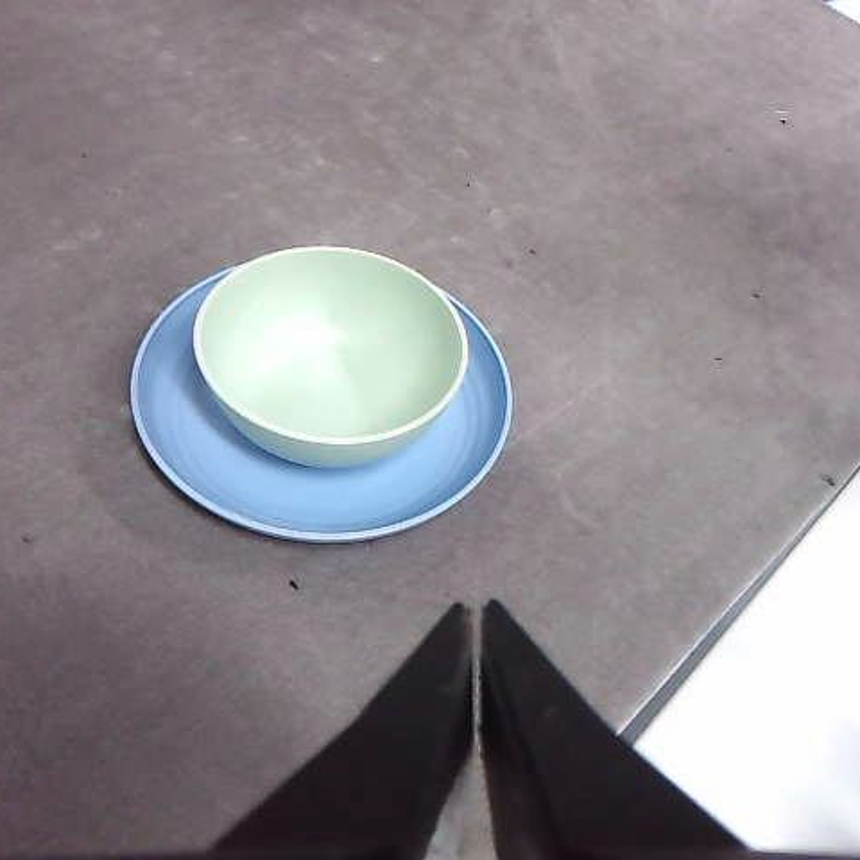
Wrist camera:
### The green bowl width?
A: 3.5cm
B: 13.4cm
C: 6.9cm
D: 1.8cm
B: 13.4cm

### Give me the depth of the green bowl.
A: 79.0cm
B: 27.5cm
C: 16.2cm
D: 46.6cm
D: 46.6cm

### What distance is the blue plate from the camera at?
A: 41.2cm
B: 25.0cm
A: 41.2cm

